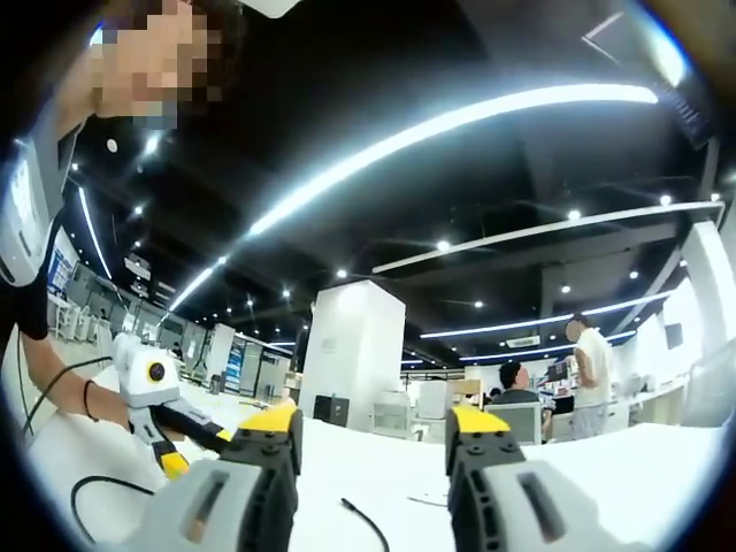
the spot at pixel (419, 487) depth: 1.2 feet
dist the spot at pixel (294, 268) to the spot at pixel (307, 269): 0.7 feet
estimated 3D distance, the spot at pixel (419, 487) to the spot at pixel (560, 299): 16.0 feet
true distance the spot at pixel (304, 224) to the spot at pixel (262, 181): 2.6 feet
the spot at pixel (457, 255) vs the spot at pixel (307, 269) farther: The spot at pixel (307, 269)
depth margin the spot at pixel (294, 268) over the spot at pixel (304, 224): 2.8 feet
